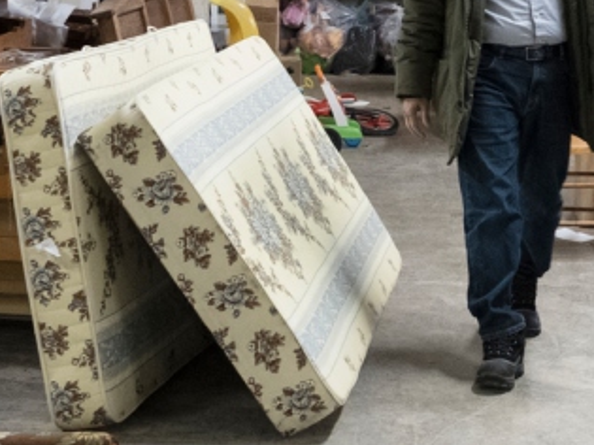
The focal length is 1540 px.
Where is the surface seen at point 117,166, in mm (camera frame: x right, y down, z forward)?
(-406, -128, 3544)

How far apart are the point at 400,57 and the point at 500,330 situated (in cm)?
79

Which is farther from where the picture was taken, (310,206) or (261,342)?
(310,206)

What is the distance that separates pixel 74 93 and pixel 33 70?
0.11 m

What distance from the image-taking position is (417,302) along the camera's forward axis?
5045mm

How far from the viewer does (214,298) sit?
3588mm

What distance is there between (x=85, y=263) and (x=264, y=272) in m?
0.41

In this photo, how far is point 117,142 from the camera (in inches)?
139

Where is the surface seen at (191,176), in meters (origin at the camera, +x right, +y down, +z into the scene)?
(-0.24, -0.11, 3.53)

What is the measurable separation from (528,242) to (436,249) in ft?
4.63

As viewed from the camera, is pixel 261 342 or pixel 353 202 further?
pixel 353 202

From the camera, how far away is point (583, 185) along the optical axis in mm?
5838

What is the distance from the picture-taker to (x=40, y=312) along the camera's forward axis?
12.0 feet

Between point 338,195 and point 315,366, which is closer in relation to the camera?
point 315,366

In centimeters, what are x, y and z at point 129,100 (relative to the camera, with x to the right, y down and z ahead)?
(-42, -30, 386)

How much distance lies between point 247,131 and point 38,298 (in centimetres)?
78

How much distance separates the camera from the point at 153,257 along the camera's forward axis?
4121 millimetres

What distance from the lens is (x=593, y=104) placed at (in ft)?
13.6

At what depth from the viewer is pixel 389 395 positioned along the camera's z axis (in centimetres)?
411

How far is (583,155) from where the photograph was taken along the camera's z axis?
6.24 meters

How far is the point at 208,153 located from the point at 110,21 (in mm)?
1581
